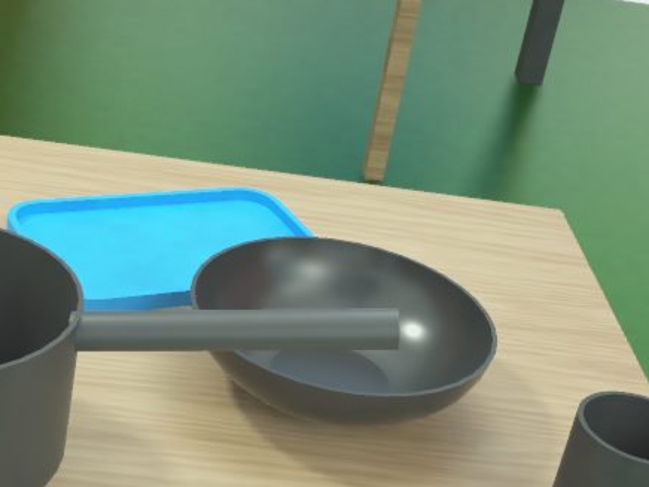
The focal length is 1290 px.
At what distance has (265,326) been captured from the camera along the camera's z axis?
66.6cm

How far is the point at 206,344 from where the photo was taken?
0.669m

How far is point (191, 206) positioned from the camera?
3.365 feet

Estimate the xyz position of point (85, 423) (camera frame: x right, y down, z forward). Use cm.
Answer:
(-14.0, 10.6, 74.6)

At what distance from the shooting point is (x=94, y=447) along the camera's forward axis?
72.7 cm

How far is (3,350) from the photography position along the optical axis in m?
0.768

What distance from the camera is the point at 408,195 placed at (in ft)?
3.695

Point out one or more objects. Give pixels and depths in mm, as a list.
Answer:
- bowl [350,279]: 898 mm
- tray [149,239]: 963 mm

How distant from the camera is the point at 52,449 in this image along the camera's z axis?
2.240 ft

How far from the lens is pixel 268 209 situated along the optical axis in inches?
41.16
